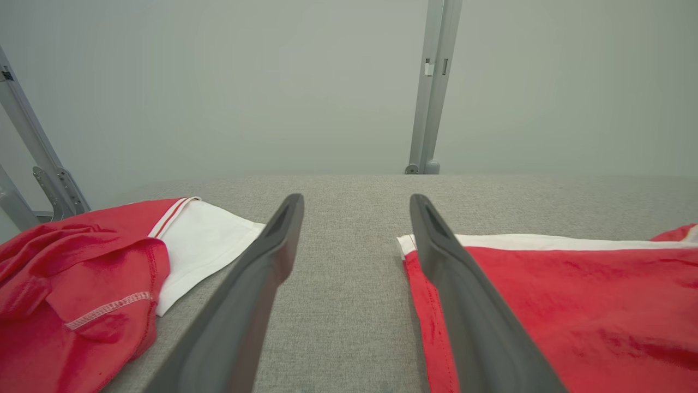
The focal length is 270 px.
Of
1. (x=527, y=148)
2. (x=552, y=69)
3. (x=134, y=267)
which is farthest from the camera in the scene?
(x=527, y=148)

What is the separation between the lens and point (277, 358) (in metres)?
0.181

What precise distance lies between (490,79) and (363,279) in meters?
0.609

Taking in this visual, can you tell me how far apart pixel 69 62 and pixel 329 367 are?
84.4 centimetres

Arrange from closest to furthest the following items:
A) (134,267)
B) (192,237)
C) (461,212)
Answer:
1. (134,267)
2. (192,237)
3. (461,212)

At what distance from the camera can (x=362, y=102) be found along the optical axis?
0.639 meters

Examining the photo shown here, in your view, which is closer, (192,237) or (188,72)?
(192,237)

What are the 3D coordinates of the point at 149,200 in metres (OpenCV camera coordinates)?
(-0.253, 0.016, 0.332)

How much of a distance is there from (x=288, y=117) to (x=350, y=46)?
21.8 centimetres

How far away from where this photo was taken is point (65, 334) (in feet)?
0.582

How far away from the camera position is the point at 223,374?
52 mm

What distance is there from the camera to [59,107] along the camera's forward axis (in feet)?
2.049

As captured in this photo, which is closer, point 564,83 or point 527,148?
point 564,83

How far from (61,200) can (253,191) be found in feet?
2.698

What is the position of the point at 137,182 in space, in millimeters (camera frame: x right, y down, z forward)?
(-595, -16, 736)

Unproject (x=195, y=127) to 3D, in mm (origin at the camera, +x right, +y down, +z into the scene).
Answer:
(-384, -151, 663)

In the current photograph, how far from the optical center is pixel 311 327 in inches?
7.87

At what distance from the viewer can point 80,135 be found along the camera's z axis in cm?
66.3

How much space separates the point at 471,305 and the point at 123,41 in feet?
2.614

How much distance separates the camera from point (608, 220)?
1.019 ft

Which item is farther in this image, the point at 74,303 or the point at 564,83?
the point at 564,83

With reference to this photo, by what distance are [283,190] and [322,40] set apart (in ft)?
1.241

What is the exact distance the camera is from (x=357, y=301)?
218mm
